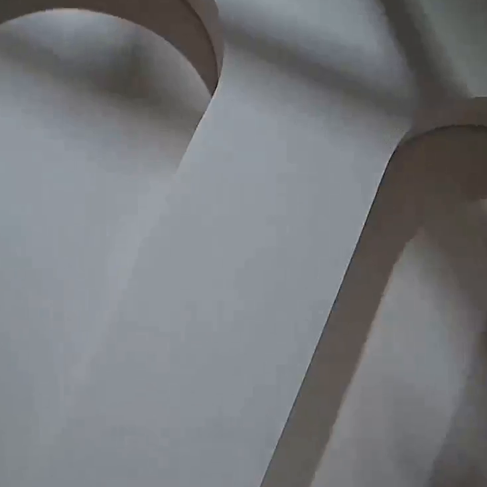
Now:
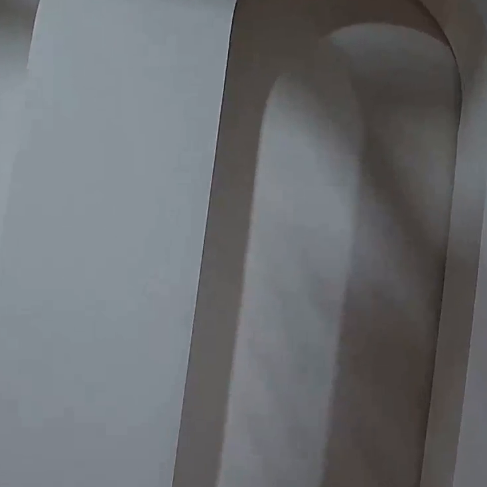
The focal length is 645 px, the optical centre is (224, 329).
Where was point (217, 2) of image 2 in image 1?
[374, 149]
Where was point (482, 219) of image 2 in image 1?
out of view
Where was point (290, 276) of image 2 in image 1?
[383, 432]
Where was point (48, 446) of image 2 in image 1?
out of view
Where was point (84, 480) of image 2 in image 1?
out of view
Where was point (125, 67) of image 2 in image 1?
[269, 189]
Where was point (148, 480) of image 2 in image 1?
out of view
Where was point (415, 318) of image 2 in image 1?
out of view
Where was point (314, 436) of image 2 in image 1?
out of view
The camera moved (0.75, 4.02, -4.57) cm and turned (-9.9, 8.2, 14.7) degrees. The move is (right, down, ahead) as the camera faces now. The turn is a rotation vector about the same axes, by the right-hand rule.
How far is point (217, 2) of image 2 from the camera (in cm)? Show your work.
Match in image 1: (374, 149)
Lens distortion: too large to triangulate
Depth by eye ≈ 164.8 cm
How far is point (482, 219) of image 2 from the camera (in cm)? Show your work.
Match in image 1: out of view, so can't triangulate
Depth by eye ≈ 181.4 cm
